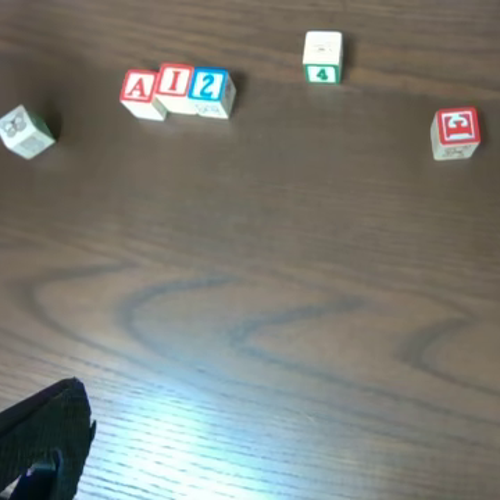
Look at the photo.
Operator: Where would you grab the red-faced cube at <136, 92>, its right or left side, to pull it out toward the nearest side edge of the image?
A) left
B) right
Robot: A
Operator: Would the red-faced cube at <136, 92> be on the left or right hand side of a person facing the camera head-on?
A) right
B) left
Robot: A
